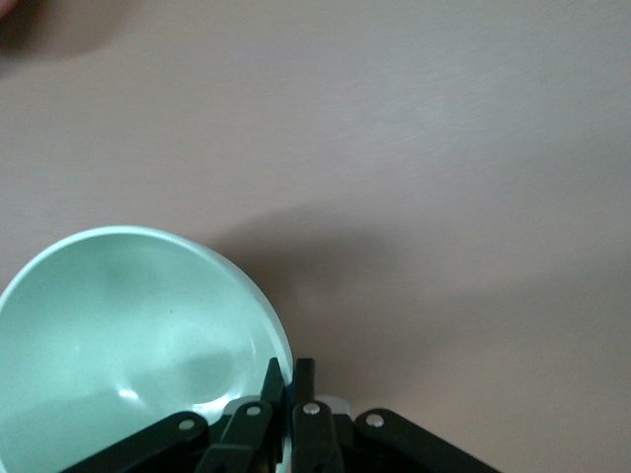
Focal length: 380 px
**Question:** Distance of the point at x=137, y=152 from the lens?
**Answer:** Approx. 21.9 cm

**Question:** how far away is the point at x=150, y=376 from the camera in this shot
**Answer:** Approx. 18.6 cm

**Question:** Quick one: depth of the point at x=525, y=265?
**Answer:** Approx. 21.3 cm

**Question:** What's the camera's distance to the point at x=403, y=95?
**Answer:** Approx. 20.7 cm

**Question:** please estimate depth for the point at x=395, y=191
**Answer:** Approx. 21.3 cm

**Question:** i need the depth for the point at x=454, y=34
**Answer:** Approx. 20.2 cm

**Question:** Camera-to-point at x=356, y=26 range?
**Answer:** Approx. 20.4 cm

